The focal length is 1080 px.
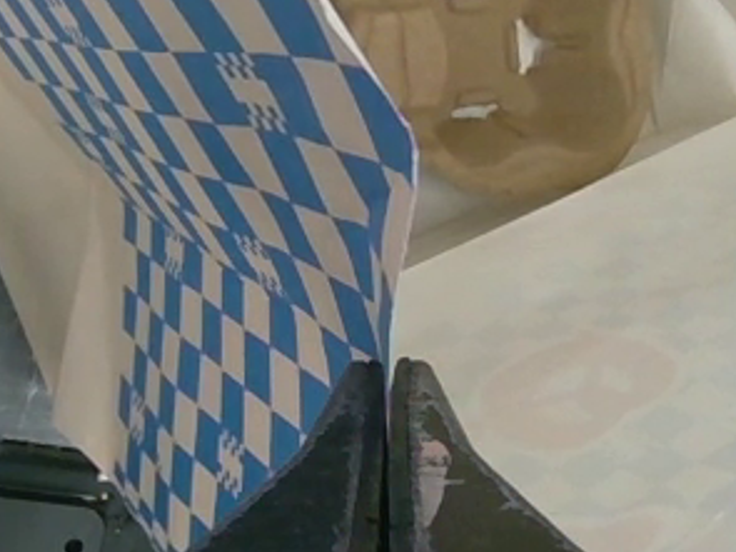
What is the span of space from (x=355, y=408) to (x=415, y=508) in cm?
3.1

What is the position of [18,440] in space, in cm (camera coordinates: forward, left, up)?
(37.5, 12.0, -5.6)

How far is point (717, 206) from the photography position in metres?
0.385

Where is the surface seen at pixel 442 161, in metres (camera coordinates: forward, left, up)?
(0.377, -0.026, 0.040)

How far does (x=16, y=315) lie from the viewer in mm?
369

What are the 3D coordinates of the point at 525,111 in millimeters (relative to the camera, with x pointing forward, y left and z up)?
(389, -57, 60)

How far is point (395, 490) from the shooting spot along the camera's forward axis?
0.101m

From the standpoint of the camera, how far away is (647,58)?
1.321 ft

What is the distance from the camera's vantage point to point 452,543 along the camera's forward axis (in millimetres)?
86

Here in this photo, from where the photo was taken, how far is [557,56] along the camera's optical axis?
1.281 feet

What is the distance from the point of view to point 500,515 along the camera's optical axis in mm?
92

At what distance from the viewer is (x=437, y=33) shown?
367 millimetres

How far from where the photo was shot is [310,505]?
9.5 centimetres
